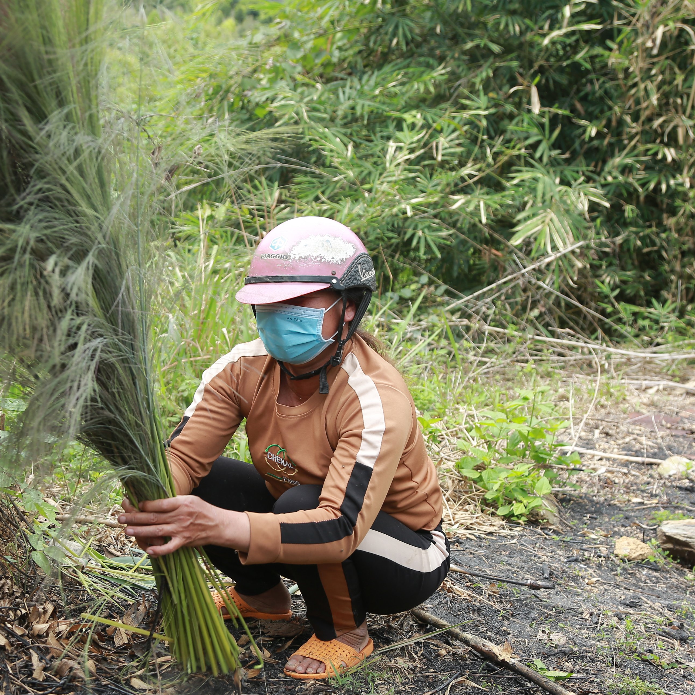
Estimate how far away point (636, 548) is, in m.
3.10
